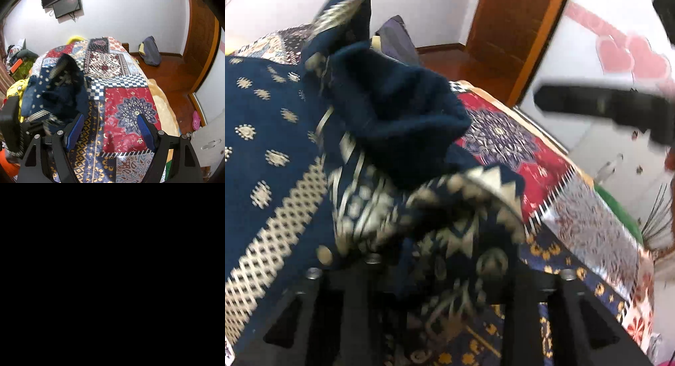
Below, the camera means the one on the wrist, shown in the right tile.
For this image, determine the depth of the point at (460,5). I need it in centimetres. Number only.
136.0
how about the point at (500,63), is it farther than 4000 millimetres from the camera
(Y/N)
N
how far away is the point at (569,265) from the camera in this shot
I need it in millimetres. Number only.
156
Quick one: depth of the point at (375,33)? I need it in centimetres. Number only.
106.6
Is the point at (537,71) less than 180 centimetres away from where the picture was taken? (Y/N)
Y
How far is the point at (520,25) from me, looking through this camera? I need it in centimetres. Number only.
126.6
